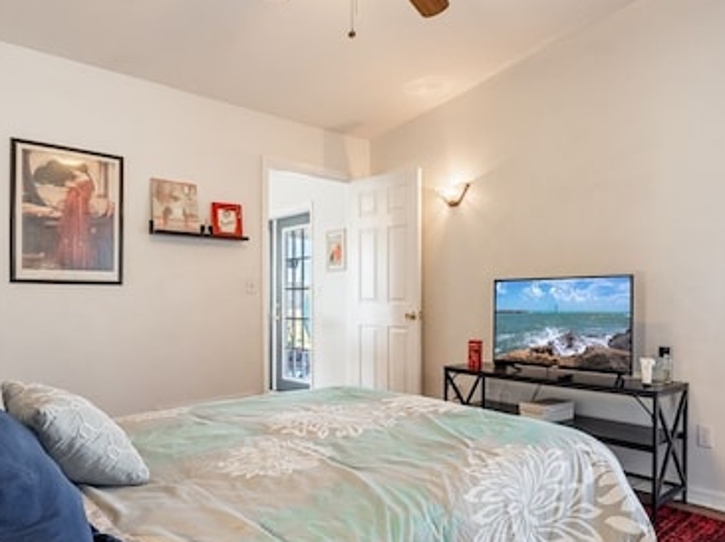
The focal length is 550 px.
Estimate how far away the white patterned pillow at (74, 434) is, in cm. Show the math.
Endpoints: (0, 386), (148, 481)
Actual size: about 41.5 cm
Apparent size = sqrt((148 - 0)^2 + (481 - 386)^2) = 176 px
Distance from the camera = focal length * actual size / apparent size = 550 * 41.5 / 176 = 129.7 cm
